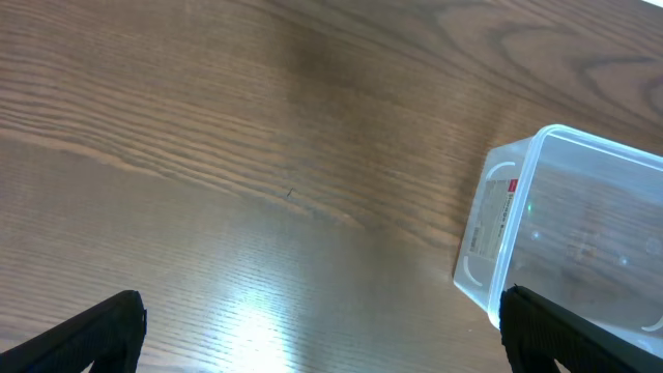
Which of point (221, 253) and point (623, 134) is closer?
point (221, 253)

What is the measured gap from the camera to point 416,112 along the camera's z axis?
0.375 m

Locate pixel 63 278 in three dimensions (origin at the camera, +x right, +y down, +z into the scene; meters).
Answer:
(-0.273, 0.092, 0.336)

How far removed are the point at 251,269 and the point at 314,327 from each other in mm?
93

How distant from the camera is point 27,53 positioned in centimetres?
33.3

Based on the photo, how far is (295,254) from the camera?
36.1 centimetres

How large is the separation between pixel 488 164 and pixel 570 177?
4.26 inches

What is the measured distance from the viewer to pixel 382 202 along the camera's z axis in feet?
1.218

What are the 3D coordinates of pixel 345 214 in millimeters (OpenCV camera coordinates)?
(12, 30, 367)

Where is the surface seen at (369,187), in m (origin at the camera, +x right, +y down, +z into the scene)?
(0.038, 0.000, 0.370)

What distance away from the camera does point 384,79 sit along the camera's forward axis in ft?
1.219

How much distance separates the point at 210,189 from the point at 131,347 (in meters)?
0.276

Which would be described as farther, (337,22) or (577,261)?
(577,261)

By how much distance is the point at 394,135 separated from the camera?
1.222 feet

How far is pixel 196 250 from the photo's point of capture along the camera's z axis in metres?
0.350

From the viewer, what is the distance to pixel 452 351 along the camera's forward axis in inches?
14.96

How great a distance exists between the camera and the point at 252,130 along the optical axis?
356mm

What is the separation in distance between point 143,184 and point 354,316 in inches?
10.36

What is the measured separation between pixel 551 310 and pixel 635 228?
0.458 metres

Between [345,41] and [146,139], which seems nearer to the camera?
[146,139]

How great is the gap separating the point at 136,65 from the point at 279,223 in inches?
8.64
